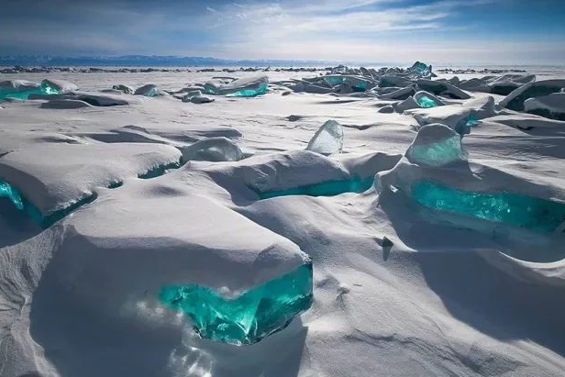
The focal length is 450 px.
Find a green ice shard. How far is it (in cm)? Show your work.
Position in the image: (492, 206)
Opposite edges: (412, 192), (564, 217)
Size in pixels = sqrt((564 - 412)^2 + (217 - 192)^2) = 154 px
True size ≈ 75.0 cm
Depth = focal length * true size / size in pixels = 450 * 75.0 / 154 = 219.2 cm
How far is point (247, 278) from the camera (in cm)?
140.2
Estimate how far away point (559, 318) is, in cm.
151.0
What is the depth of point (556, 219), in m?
2.093
